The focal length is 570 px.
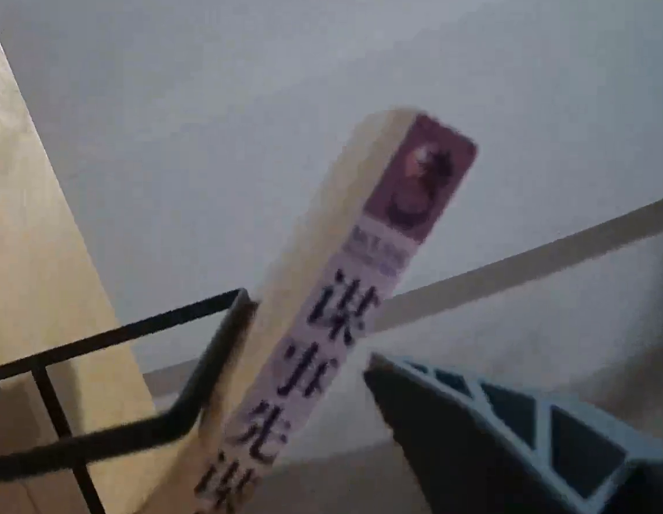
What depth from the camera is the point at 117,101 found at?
1.30 meters

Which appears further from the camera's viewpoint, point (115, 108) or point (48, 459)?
point (115, 108)

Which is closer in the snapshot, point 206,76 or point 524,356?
point 206,76

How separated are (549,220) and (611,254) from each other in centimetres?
34.1

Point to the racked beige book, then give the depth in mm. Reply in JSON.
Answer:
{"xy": [299, 367], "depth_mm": 105}

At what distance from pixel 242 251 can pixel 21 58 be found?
0.76m

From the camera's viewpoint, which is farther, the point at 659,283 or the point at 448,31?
the point at 659,283

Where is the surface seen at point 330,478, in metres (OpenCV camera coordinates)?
(0.010, 0.623, 1.638)

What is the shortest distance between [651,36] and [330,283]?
4.412 ft

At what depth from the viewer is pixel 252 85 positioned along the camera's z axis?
131.5cm

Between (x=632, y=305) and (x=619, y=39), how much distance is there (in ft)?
2.28

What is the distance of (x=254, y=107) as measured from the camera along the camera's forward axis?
3.876 ft

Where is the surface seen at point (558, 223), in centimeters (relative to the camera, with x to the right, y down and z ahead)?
(48.0, -6.6, 127.3)

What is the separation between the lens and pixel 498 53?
3.848ft

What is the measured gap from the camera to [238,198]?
1230 mm

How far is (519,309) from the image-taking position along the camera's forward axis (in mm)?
1530

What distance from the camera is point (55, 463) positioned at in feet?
0.40

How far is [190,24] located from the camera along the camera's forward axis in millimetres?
1265
